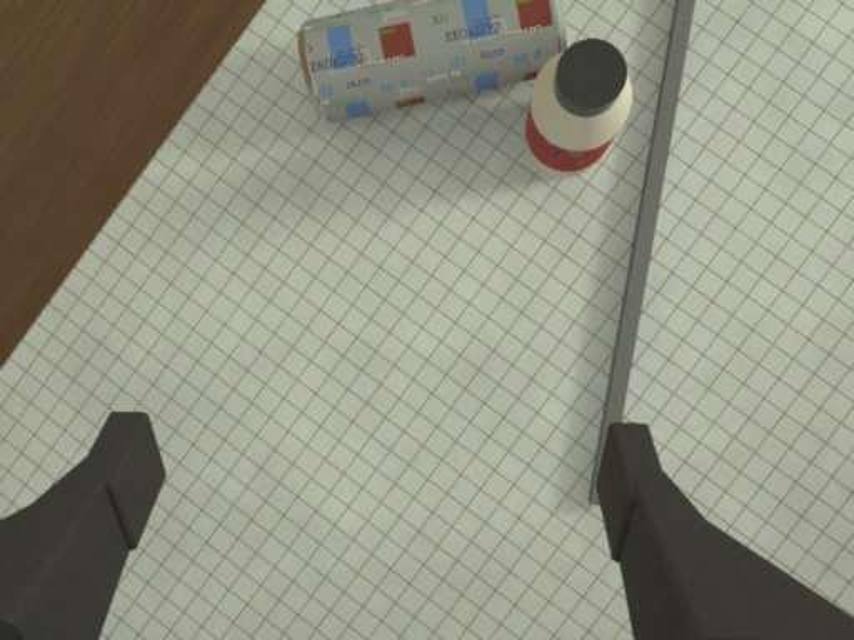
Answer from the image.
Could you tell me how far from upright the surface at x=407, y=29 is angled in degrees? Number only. 87
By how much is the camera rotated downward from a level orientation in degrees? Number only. 85
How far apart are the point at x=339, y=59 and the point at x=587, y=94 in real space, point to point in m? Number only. 0.130
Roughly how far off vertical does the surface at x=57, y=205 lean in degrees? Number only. 0
